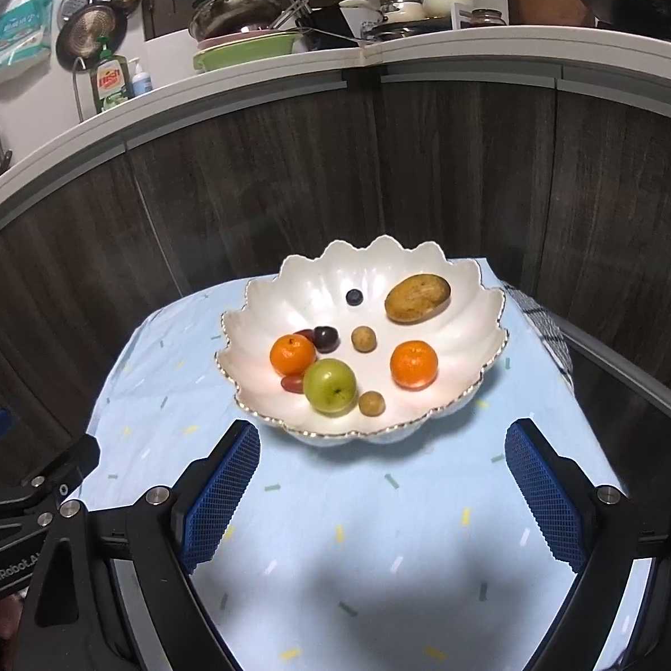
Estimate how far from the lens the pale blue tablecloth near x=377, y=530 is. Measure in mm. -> roughly 231 millimetres
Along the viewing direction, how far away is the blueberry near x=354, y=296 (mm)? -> roughly 430 millimetres
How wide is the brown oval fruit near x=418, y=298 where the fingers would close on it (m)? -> roughly 0.052 metres
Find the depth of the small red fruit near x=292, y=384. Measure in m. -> roughly 0.330 metres
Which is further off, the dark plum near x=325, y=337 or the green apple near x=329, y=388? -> the dark plum
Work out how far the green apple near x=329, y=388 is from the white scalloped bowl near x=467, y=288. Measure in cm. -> roughly 18.8 centimetres
